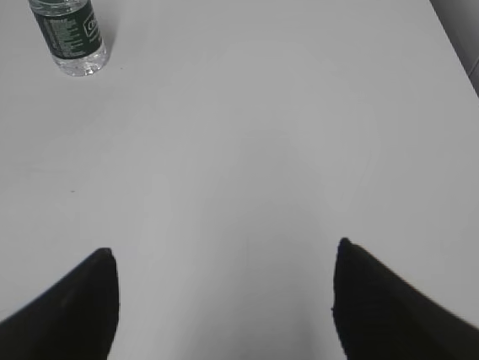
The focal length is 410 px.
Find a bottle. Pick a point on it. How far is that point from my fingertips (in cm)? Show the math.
Where the fingertips would meet: pixel (226, 270), depth: about 12.1 cm
Bottle: pixel (69, 30), depth: about 43.3 cm
Forward = object depth - fingertip depth = 43.3 - 12.1 = 31.2 cm
Right of the fingertips: about -16.6 cm
Down from the fingertips: about -18.3 cm
Total distance = sqrt(forward^2 + right^2 + down^2) = sqrt(31.2^2 + (-16.6)^2 + (-18.3)^2) = 39.8 cm
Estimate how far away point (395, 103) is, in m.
0.470
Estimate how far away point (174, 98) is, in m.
0.468
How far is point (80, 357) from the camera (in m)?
0.093
